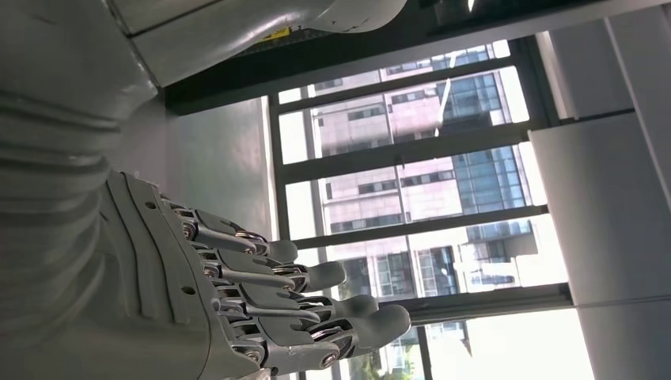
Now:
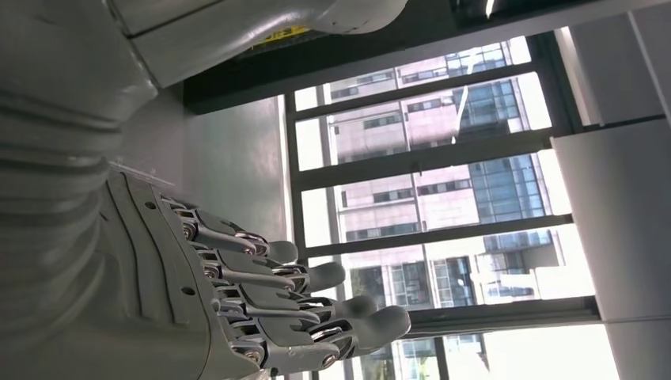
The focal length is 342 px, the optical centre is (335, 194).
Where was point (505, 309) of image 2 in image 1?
[486, 297]
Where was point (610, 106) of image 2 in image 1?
[584, 100]
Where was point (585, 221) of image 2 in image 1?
[560, 211]
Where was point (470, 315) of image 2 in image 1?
[453, 303]
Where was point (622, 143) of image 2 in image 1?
[596, 136]
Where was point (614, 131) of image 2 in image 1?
[587, 125]
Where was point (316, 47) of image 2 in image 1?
[295, 51]
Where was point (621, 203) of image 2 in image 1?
[595, 194]
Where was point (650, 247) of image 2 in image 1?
[620, 235]
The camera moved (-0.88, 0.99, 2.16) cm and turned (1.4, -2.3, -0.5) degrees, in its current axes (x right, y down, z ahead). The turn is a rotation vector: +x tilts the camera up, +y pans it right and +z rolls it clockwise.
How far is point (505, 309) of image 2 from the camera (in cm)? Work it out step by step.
Match in image 1: (486, 297)
Lens distortion: small
With the camera's turn undone = (486, 297) rotated by (-1.4, 2.3, 0.5) degrees = (503, 310)
Shift in x = 503 - 505 = -2 px, too small to triangulate
Depth ≈ 240.6 cm
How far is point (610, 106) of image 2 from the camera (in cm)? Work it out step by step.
Match in image 1: (584, 100)
Lens distortion: small
With the camera's turn undone = (584, 100) rotated by (-1.4, 2.3, 0.5) degrees = (605, 108)
Shift in x = 605 - 610 = -5 px, too small to triangulate
Depth ≈ 231.6 cm
